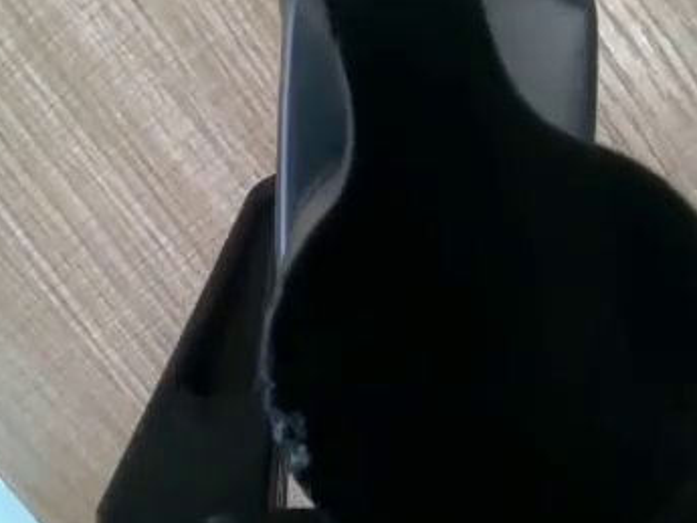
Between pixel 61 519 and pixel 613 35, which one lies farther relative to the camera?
pixel 61 519

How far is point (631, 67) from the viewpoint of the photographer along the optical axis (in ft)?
0.531

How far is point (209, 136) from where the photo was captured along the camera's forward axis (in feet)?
0.577

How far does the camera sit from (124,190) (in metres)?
0.183

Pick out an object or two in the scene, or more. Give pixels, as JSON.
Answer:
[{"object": "box", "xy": [552, 51]}]

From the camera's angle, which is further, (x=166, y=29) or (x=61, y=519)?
(x=61, y=519)

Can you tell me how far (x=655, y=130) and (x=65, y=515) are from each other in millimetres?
213

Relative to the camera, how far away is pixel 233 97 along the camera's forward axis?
173 mm

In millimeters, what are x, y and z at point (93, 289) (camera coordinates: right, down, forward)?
(-74, 8, 192)

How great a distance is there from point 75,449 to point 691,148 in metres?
0.198

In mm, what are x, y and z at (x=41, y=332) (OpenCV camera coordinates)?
(-92, 21, 199)

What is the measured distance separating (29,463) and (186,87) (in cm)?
13.4

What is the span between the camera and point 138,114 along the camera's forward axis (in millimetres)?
176

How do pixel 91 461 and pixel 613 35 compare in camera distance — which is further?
pixel 91 461

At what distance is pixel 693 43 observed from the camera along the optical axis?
0.520 feet

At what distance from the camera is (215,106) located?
0.174 metres

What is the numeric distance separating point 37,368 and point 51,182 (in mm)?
59

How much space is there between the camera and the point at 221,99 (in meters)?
0.173
